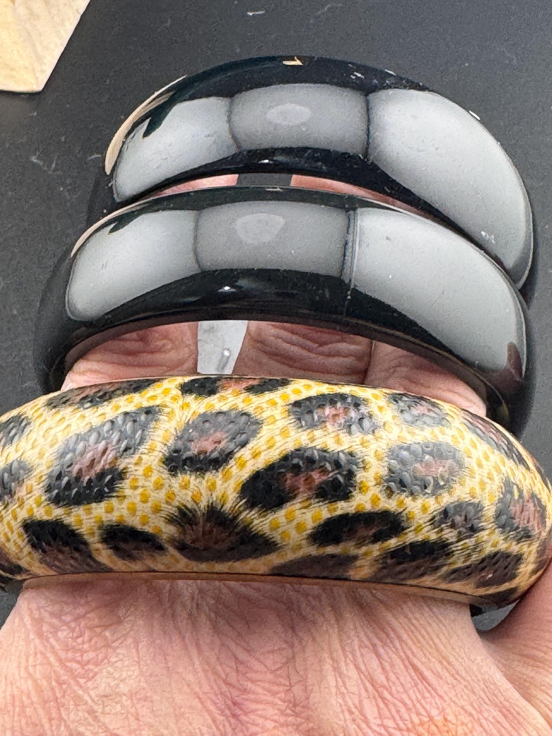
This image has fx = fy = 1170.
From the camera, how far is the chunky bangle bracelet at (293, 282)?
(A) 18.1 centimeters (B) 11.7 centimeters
A
